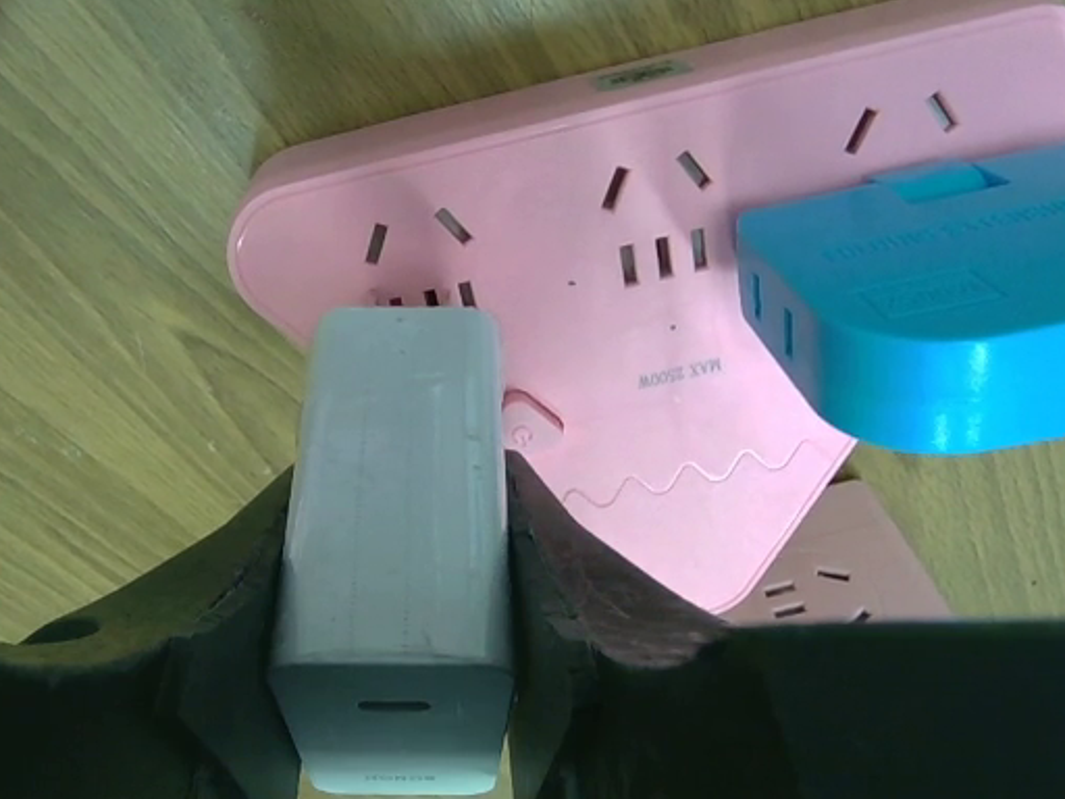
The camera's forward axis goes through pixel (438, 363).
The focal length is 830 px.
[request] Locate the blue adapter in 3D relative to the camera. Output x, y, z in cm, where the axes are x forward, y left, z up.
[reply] (10.5, -6.3, 0.9)
